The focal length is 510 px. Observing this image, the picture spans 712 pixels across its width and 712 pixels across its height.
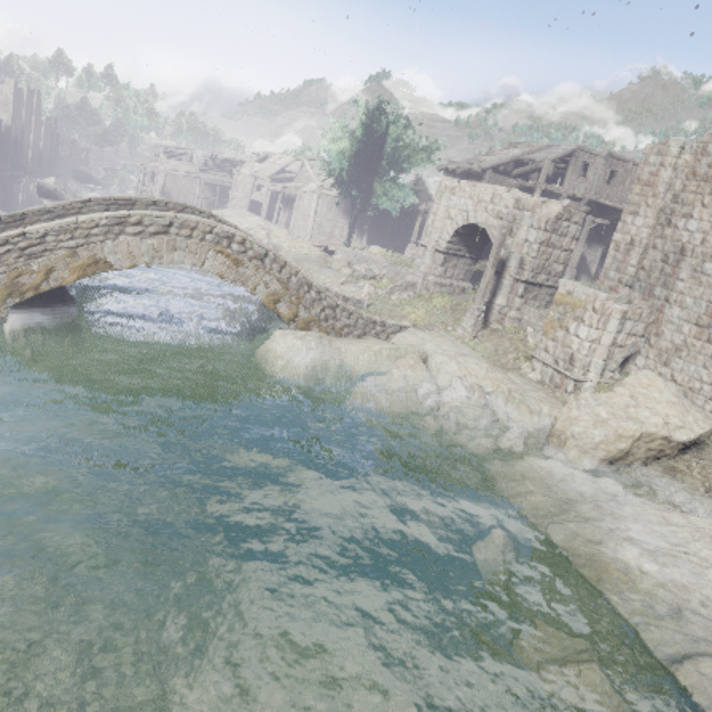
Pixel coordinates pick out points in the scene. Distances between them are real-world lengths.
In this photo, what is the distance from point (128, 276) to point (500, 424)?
21.8m

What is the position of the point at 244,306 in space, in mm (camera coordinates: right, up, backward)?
(-5280, 2383, -23672)

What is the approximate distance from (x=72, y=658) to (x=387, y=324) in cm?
1657

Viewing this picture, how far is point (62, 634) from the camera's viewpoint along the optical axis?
7.65 m

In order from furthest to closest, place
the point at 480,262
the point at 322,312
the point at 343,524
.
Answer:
1. the point at 480,262
2. the point at 322,312
3. the point at 343,524

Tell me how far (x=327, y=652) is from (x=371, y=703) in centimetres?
93

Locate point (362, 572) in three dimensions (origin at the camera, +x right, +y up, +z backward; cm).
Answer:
(10, -413, -1023)

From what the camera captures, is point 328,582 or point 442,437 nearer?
point 328,582

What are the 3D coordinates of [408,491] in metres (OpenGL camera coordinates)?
(1.27, -3.29, -12.98)

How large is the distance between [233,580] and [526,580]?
575 centimetres

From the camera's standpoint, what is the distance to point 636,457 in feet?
47.6

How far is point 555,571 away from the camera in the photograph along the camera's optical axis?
1105 cm

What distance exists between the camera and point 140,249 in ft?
51.9

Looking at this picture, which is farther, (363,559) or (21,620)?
(363,559)

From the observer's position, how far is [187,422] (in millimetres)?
14098

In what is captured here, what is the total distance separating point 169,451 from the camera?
12.6 m

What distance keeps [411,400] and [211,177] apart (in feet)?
212

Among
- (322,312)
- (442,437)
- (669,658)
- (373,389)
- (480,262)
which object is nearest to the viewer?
(669,658)

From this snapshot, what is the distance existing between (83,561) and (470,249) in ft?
78.7

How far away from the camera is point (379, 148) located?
139 feet

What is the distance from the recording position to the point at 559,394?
18467 mm

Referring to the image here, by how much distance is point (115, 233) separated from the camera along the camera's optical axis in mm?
15325

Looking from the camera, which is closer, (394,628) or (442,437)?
(394,628)
